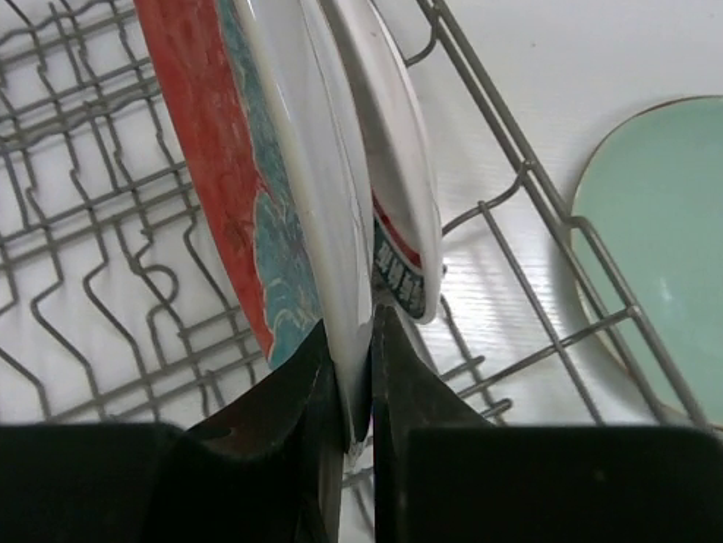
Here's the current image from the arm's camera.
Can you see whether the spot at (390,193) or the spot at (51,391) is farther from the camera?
the spot at (51,391)

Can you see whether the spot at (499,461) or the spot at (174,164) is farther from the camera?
the spot at (174,164)

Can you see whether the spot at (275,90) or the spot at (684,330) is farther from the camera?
the spot at (684,330)

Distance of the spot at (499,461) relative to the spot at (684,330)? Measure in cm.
32.9 centimetres

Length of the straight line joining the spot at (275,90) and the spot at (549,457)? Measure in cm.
7.7 centimetres

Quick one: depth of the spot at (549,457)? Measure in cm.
3.2 centimetres

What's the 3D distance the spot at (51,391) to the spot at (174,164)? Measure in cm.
15.1 centimetres

